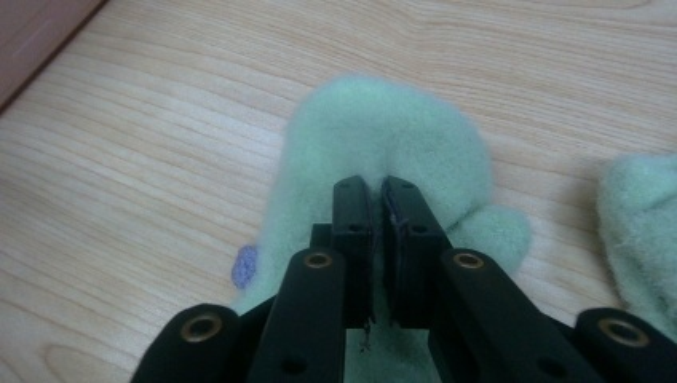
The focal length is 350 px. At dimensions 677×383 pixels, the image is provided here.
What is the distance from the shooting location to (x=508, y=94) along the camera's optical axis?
0.138 meters

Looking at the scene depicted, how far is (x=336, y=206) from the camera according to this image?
0.262 feet

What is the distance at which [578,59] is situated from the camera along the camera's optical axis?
0.467ft

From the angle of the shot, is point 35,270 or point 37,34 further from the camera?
point 37,34

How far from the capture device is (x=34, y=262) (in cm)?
12.5

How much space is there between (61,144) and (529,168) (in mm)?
187

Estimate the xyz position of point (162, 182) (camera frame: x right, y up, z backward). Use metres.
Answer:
(-0.068, 0.003, -0.134)

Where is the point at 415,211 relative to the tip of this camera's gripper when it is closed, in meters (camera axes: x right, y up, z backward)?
(0.009, 0.002, 0.035)

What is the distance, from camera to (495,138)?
0.428ft

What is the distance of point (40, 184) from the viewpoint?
0.138 metres

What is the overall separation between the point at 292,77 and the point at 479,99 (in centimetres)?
7.8

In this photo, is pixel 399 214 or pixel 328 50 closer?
pixel 399 214

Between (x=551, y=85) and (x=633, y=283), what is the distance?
7.9cm

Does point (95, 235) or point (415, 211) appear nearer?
point (415, 211)

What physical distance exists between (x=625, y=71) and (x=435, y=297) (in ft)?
0.445

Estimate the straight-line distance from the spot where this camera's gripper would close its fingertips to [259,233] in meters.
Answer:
0.038

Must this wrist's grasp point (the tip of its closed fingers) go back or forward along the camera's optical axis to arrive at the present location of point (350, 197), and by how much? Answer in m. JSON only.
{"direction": "back", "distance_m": 0.029}

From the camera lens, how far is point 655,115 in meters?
0.129

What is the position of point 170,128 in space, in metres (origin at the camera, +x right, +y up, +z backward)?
(-0.070, 0.026, -0.144)

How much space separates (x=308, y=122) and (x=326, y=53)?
0.068 metres

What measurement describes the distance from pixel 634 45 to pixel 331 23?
129 millimetres

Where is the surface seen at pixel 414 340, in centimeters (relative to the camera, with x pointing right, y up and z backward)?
(1.7, -3.4, -7.8)

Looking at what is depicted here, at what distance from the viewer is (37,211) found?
13.3 cm

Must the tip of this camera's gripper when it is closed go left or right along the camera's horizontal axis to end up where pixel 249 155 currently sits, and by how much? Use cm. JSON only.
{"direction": "left", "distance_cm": 4.3}

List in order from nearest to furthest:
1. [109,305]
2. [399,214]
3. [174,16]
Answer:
[399,214] → [109,305] → [174,16]

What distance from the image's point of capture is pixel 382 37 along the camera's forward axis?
0.511 ft

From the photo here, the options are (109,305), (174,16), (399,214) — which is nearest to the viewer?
(399,214)
